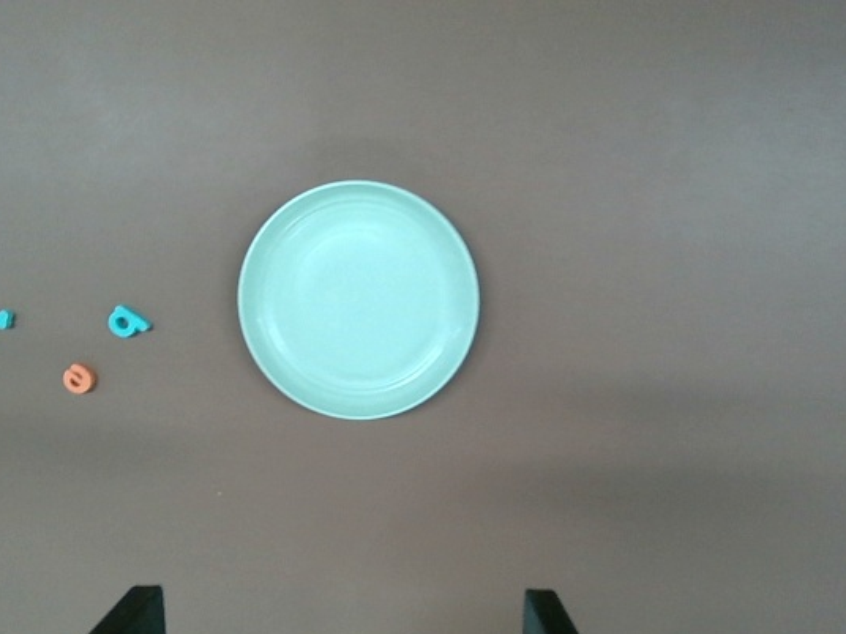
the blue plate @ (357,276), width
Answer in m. 0.199 meters
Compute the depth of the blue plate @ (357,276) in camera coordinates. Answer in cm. 52.2 centimeters
